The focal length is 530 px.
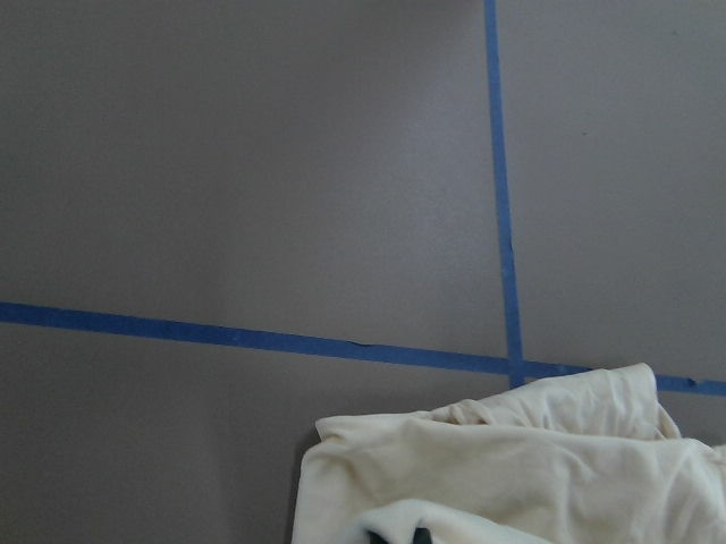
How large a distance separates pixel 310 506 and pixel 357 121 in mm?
238

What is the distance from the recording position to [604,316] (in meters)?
0.350

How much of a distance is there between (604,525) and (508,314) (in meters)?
0.126

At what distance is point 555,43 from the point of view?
16.89 inches

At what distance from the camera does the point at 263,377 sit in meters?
0.282

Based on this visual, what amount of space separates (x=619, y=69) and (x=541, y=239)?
0.190 metres

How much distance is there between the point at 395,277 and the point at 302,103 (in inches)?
5.20

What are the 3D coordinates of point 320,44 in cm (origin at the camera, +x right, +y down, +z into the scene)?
(-3.0, -16.1, 36.9)

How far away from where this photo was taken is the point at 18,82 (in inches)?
12.04

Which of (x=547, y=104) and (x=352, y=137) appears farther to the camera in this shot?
(x=547, y=104)

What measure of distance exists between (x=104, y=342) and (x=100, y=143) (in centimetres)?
11.8

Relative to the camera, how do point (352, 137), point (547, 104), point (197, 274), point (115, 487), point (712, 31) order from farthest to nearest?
point (712, 31), point (547, 104), point (352, 137), point (197, 274), point (115, 487)

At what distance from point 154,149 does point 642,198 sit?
1.124 ft

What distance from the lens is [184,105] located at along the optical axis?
327 millimetres

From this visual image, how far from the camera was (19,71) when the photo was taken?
1.011 ft

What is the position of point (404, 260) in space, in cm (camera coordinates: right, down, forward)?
(2.5, -0.9, 32.8)

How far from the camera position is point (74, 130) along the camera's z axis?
0.304m

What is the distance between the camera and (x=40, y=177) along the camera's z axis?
290 mm

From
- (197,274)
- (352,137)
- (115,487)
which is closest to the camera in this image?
(115,487)

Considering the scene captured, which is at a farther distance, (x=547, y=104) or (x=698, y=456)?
(x=547, y=104)

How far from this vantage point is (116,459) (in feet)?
0.827

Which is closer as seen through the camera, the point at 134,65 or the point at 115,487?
the point at 115,487

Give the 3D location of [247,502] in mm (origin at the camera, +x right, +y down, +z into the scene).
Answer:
(-57, 112, 259)
